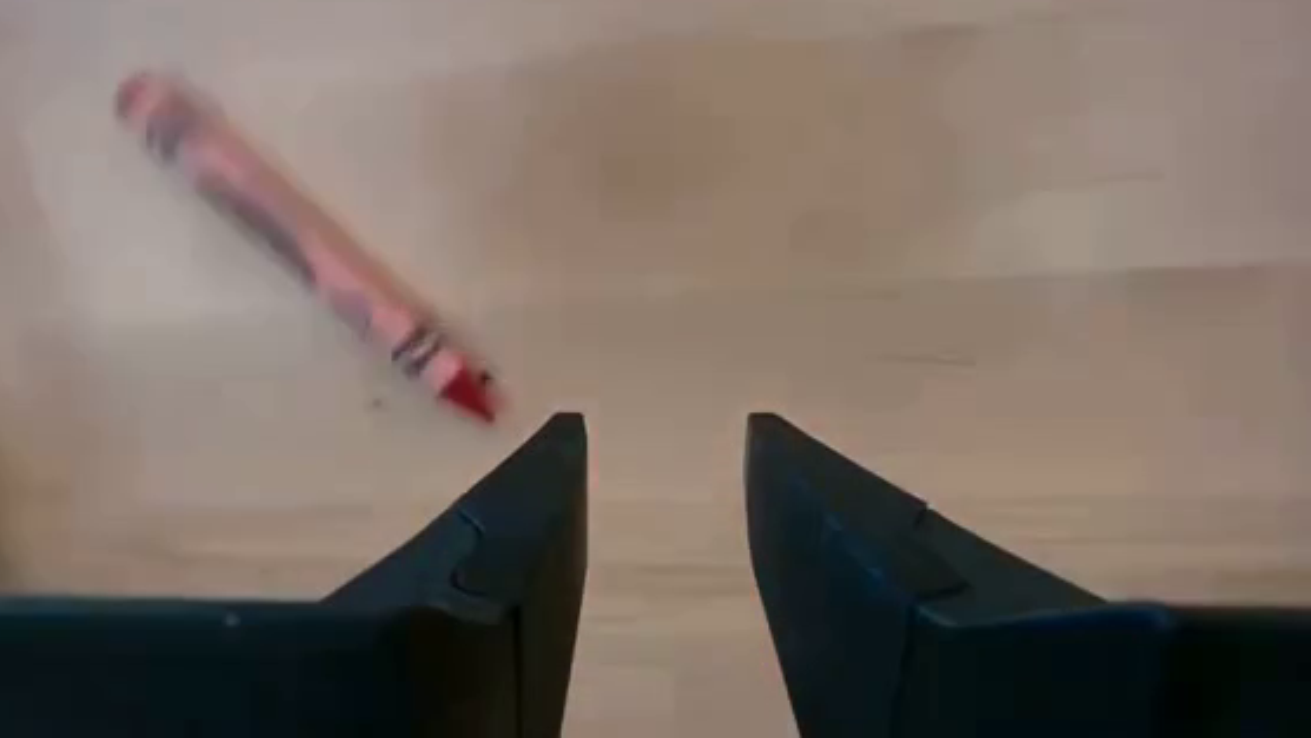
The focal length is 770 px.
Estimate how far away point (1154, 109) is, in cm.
12.6
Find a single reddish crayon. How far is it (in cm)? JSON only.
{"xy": [305, 251], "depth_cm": 15.2}
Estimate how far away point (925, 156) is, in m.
0.133
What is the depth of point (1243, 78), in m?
0.123
